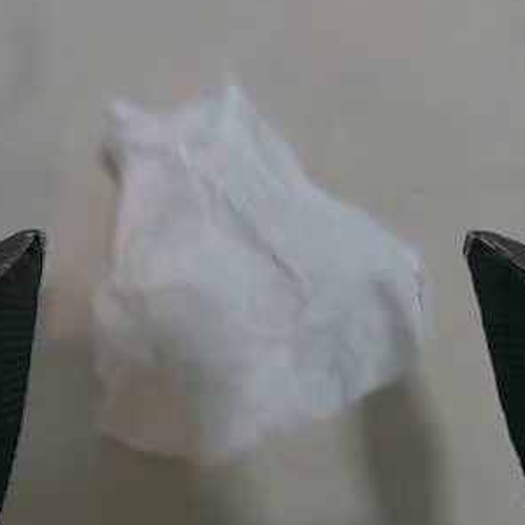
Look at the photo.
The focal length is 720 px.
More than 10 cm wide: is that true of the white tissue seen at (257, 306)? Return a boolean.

False

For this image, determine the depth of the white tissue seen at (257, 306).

The camera is 14.5 cm from the white tissue seen at (257, 306).

